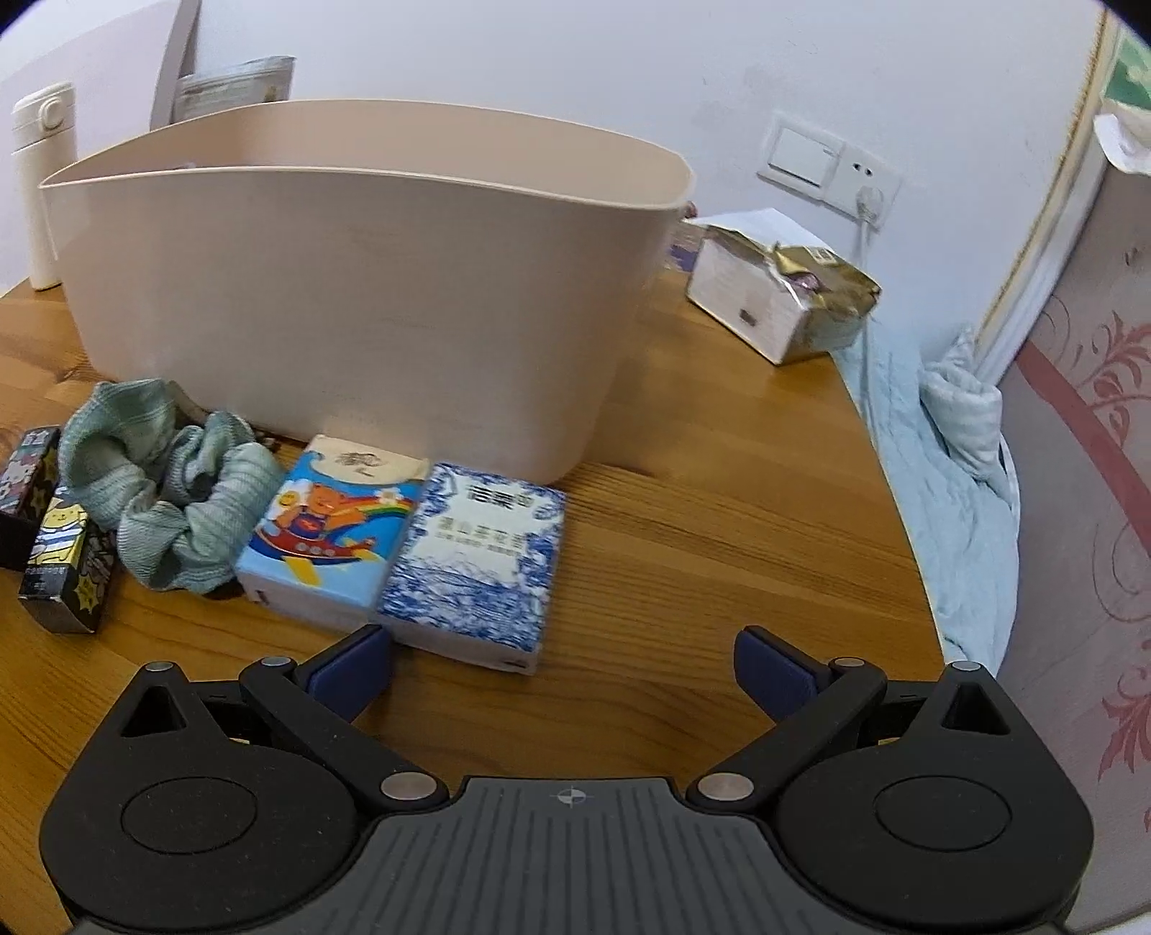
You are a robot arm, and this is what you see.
**Question:** what's the real distance the beige bin at (409, 277) to the blue-and-white tissue pack at (469, 582)
(in mm) Tell me briefly.
**Answer:** They're about 88 mm apart.

**Question:** How wide do my fingers need to spread to hold the blue-and-white tissue pack at (469, 582)? (in mm) Tell me briefly.
**Answer:** Somewhere near 47 mm.

**Question:** Distance from camera: which is greater, the pale blue cloth at (957, 498) or the beige bin? Tell me briefly.
**Answer:** My answer is the pale blue cloth.

**Question:** Looking at this photo, what's the depth of the blue-and-white tissue pack at (469, 582)? (in mm) Tell me briefly.
**Answer:** The depth is 154 mm.

